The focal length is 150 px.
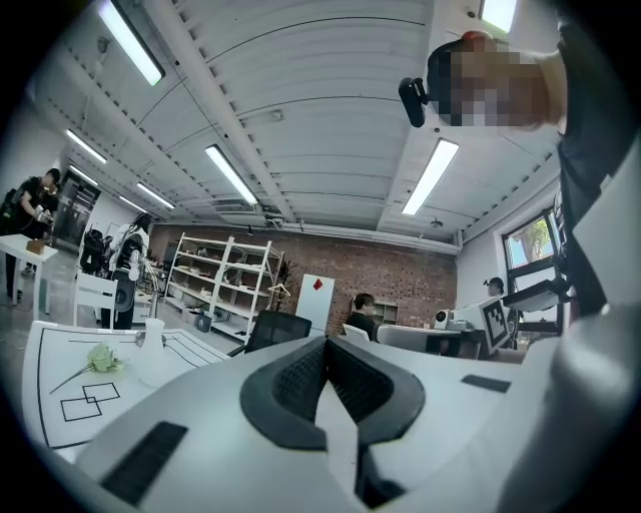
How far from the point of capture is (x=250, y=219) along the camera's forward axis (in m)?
3.36

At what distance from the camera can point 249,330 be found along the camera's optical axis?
2.44 metres

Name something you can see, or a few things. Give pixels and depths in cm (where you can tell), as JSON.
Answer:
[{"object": "brick wall", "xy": [401, 277], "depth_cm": 288.9}, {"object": "white table", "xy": [39, 373]}, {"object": "black chair", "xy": [278, 328], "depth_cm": 120.4}, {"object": "pale vase", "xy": [152, 334]}, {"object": "flower", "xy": [103, 358]}]

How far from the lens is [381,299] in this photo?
9.275ft

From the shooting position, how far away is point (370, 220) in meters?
3.10

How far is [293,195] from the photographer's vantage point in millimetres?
2686

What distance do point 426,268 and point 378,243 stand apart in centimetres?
117.1

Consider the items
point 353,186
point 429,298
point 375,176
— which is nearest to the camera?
point 375,176

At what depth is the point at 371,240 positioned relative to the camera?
3.02 metres

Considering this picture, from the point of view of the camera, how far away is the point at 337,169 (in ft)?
6.45

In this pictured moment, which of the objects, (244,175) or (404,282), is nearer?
(244,175)

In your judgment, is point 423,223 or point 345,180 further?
point 423,223

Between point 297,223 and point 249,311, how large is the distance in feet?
7.05

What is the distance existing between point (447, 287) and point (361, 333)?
99.21 inches

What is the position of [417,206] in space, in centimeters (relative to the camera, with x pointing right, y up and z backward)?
(127.5, 70.5, -178.7)

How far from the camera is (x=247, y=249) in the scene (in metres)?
3.06

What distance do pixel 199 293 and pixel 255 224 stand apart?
2266 millimetres

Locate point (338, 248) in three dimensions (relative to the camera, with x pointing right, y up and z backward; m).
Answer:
(0.337, 0.219, -3.269)
